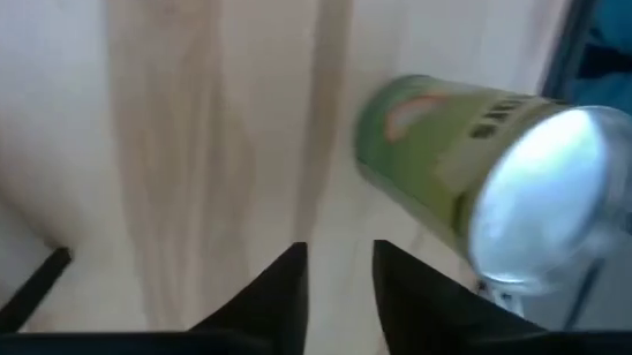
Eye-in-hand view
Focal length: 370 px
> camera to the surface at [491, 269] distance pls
139 millimetres.
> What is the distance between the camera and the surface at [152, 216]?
189 millimetres.
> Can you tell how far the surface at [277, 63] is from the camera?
184 millimetres.
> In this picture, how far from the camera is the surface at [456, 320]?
61 millimetres.
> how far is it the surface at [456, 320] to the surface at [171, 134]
157 millimetres.
